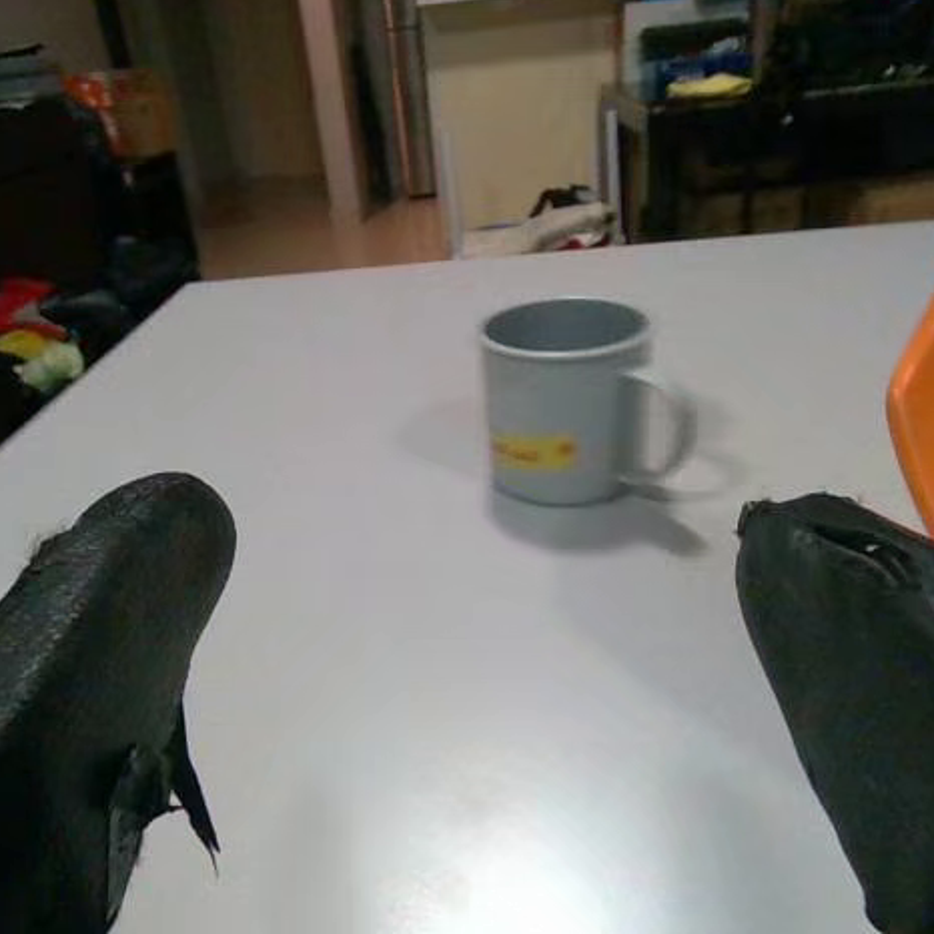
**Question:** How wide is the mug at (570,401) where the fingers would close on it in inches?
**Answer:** 3.2 inches

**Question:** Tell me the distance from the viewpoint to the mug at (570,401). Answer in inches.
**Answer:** 13.7 inches

